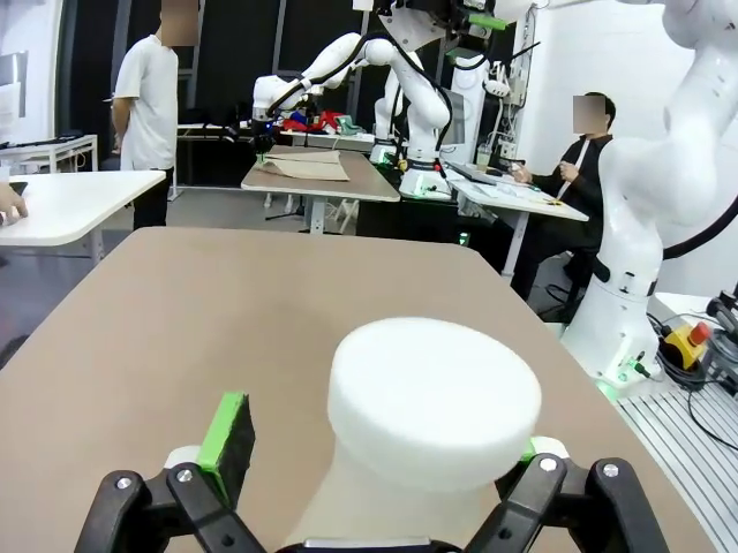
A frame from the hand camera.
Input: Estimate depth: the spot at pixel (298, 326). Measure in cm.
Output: About 42.8 cm.
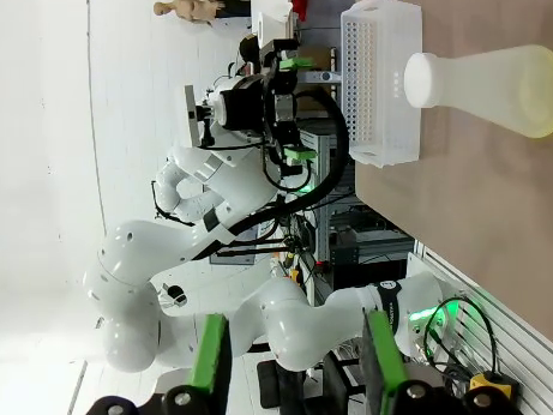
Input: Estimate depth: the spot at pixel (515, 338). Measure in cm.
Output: About 65.0 cm.
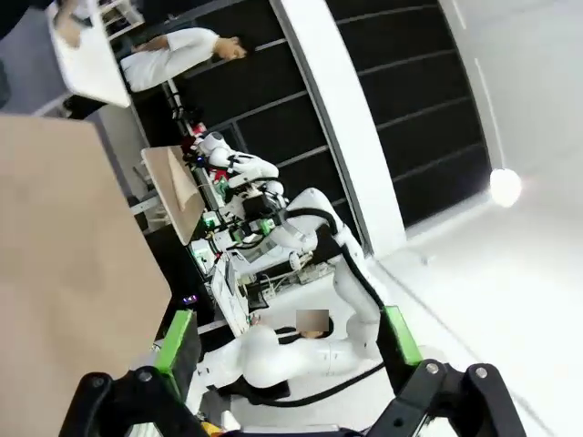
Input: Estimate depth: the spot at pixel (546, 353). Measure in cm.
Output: About 213.5 cm.
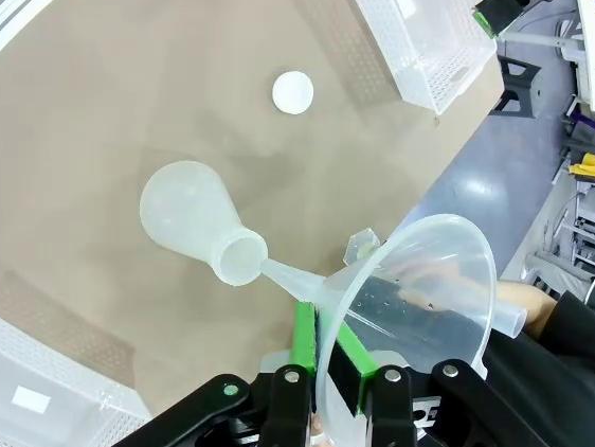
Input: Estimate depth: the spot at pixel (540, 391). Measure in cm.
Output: About 41.5 cm.
